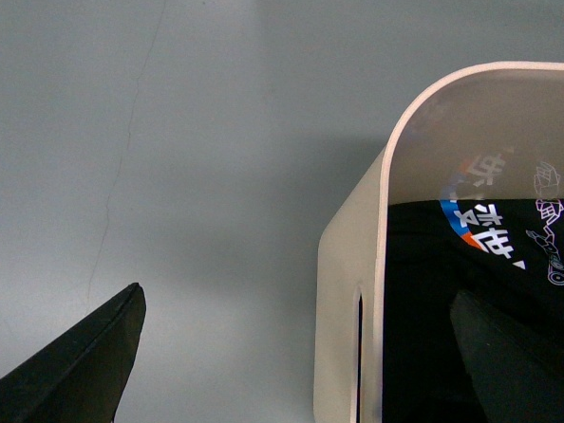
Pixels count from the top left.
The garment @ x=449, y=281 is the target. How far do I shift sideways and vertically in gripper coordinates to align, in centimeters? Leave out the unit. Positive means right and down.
(14.8, 12.8)

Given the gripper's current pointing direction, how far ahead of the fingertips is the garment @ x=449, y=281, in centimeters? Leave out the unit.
17.2

